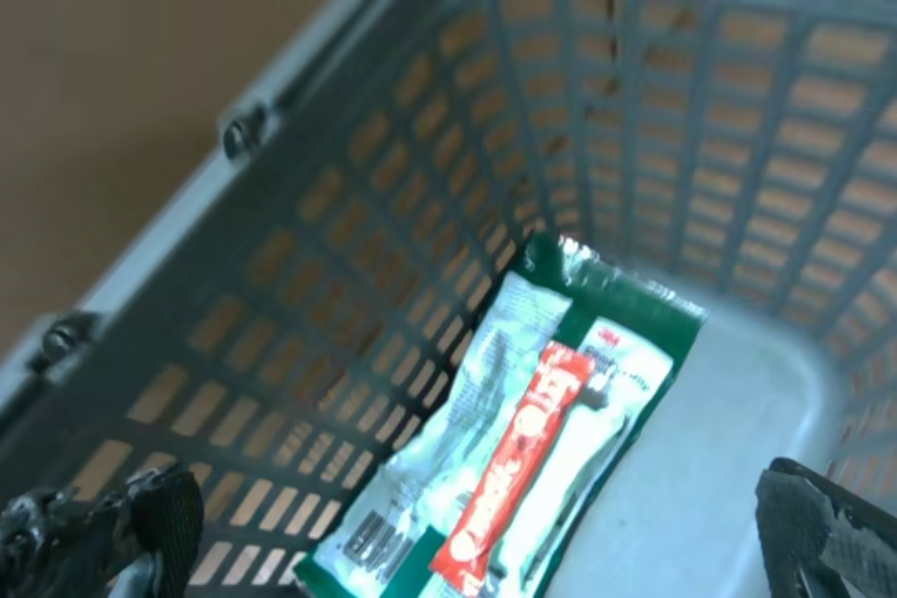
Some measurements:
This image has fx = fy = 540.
### L/R offset to the red-and-white packet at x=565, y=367 from the tips?
(A) left by 0.050 meters
(B) right by 0.050 meters
B

### Which horizontal and vertical shift centers the end effector on the basket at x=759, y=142?
(A) left by 0.127 meters, then down by 0.029 meters
(B) left by 0.127 meters, then up by 0.029 meters
(C) right by 0.127 meters, then down by 0.029 meters
(D) right by 0.127 meters, then up by 0.029 meters
D

### how far do the fingers have to go forward to get to the basket
(A) 0.183 meters
(B) 0.297 meters
A

### How far must I push the gripper forward so the fingertips line up with the red-and-white packet?
(A) 0.208 meters
(B) 0.120 meters
(C) 0.069 meters
(D) 0.040 meters
A

